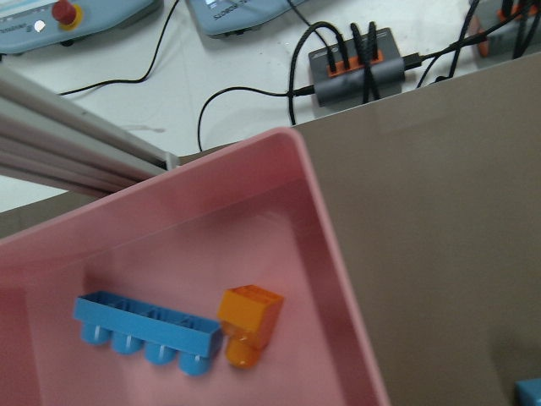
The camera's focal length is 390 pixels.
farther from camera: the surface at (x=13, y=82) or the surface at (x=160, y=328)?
surface at (x=160, y=328)
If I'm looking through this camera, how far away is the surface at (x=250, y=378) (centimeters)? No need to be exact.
32
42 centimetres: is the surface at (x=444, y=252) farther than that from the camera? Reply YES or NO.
NO
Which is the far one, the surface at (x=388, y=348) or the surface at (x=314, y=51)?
surface at (x=314, y=51)
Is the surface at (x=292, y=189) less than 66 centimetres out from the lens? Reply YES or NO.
YES
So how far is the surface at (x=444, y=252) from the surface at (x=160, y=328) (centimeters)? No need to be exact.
23
